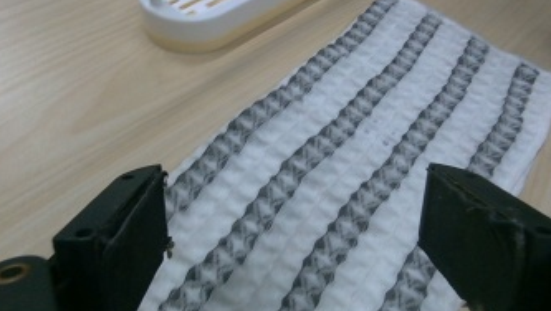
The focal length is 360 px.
### Is the camera more than 10 cm away from the spot at (75, 42)? (yes/no)
Yes

### Which is at less depth: the spot at (371, 28) or the spot at (249, 151)?
The spot at (249, 151)

### What is the depth value of the cloth at (346, 151)? Use cm. Roughly is fine.
Approximately 20 cm

### Quick one: depth of the spot at (421, 75)? Use cm. Roughly is fine.
Approximately 24 cm

### For this image, determine the depth of the spot at (306, 71). Use cm. Roughly is fine.
Approximately 23 cm

### At what distance from the camera does the spot at (515, 131) appear? Use cm. Roughly is fine.
Approximately 22 cm

